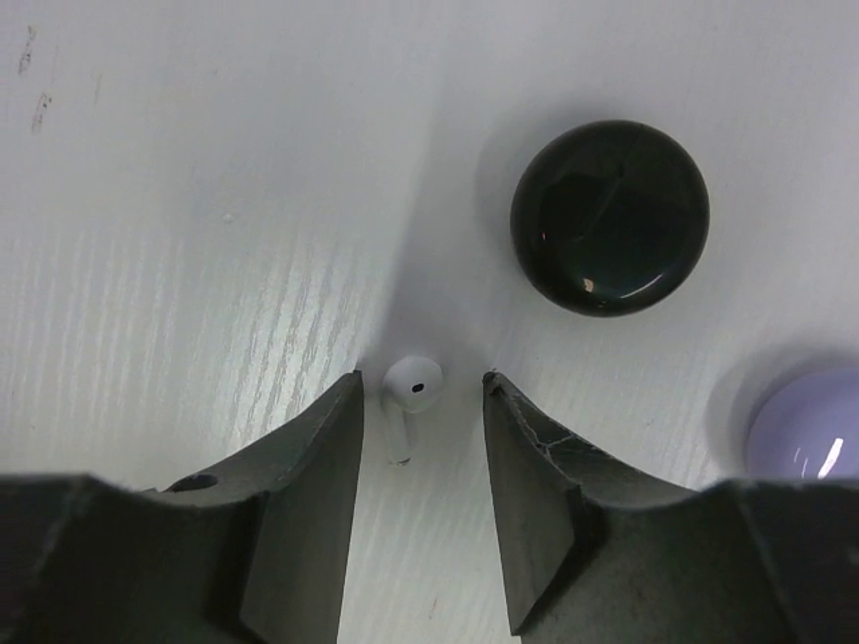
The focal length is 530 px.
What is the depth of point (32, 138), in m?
0.14
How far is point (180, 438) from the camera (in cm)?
15.5
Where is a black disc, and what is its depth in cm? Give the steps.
Pixel: (610, 220)
Edges: (512, 218), (708, 218)
Size in the image = 708 - 512 = 196 px
Actual size ≈ 4.8 cm
Distance from the camera = focal length * actual size / size in the image = 530 * 4.8 / 196 = 13.0 cm
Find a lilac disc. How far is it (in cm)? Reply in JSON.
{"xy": [803, 436], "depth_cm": 13.4}
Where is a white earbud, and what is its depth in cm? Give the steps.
Pixel: (412, 383)
Edges: (386, 440), (424, 359)
Size in the image = sqrt((424 - 386)^2 + (440 - 359)^2) = 89 px
Actual size ≈ 2.7 cm
Distance from the camera = focal length * actual size / size in the image = 530 * 2.7 / 89 = 16.1 cm
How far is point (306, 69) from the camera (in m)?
0.14
